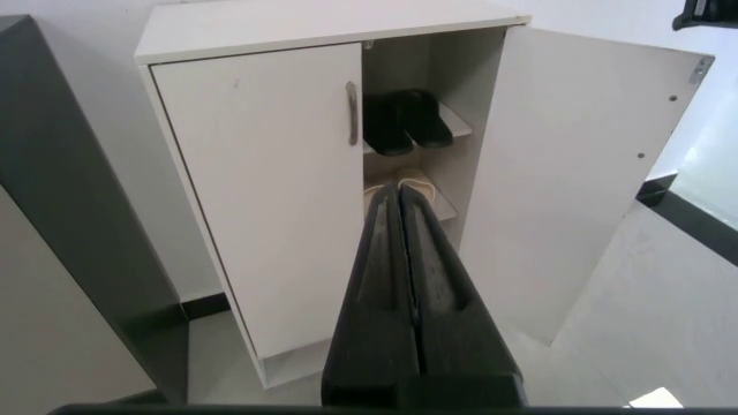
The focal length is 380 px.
depth of the point at (603, 277)	116 cm
camera-to-point at (340, 151) distance	56 cm
d_depth(the point at (693, 293), the point at (434, 62))	35 cm
farther item, the point at (405, 77) vs the point at (210, 156)	the point at (405, 77)
the point at (554, 107) ↔ the point at (603, 277) distance	83 cm
camera range to the point at (554, 107)	55 cm
the point at (210, 156)–the point at (434, 62) distance	51 cm
